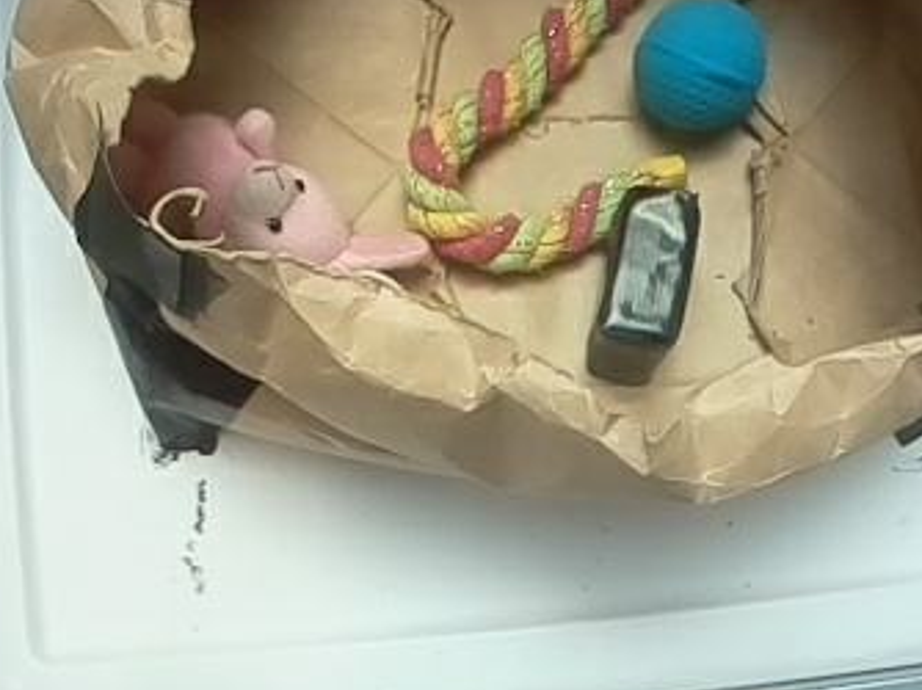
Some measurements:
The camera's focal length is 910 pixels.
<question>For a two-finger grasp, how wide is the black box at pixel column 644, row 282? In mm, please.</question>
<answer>Roughly 23 mm.</answer>
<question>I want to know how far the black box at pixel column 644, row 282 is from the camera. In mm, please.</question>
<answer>Roughly 265 mm.</answer>
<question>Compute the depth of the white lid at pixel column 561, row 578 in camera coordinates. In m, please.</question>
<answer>Roughly 0.283 m.</answer>
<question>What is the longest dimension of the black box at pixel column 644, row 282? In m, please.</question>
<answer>Roughly 0.059 m.</answer>
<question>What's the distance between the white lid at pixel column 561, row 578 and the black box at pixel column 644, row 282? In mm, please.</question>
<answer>Roughly 93 mm.</answer>
